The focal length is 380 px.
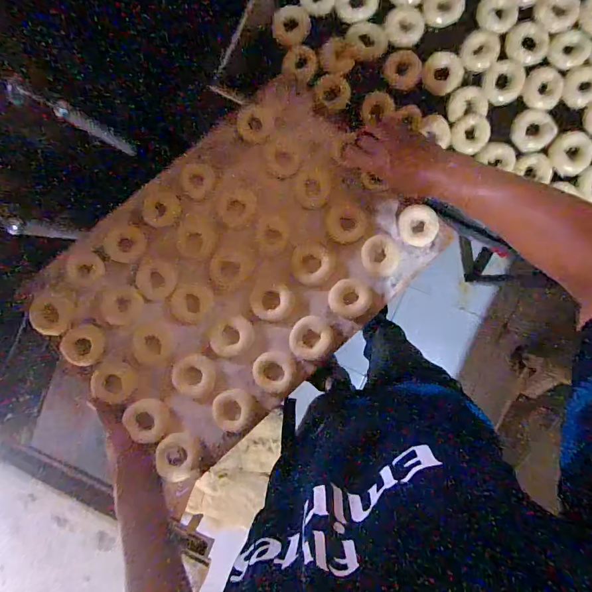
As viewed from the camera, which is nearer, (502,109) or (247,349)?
(247,349)

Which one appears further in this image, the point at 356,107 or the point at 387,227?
the point at 356,107

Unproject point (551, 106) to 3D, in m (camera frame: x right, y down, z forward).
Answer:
(0.466, -0.346, 0.699)

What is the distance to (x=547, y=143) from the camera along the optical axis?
0.707 metres

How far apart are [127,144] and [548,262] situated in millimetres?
661

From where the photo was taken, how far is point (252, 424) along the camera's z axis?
589 mm

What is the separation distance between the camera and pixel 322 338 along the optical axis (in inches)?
23.86

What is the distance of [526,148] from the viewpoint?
28.11 inches

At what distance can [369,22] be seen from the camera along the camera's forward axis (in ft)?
2.341

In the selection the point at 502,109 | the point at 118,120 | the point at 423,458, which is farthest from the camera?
the point at 502,109

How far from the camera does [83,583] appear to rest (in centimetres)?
94.6

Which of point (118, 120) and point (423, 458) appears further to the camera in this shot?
point (118, 120)

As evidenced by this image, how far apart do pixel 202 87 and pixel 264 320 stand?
43.2 centimetres

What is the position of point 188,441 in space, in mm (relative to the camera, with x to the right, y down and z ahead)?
(-163, 222, 584)

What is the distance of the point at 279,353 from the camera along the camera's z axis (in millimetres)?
601

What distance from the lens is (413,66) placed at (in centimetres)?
71.9

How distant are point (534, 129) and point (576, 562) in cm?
69.6

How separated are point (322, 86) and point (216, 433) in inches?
25.74

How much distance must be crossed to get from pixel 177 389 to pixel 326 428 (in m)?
0.239

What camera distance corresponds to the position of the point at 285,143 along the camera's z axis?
65.5cm

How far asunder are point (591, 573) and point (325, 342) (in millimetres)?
389

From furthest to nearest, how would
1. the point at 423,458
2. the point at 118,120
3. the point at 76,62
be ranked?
the point at 118,120 → the point at 76,62 → the point at 423,458

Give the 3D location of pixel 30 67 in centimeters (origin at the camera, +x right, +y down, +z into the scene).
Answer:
(-37.1, -32.0, 53.6)
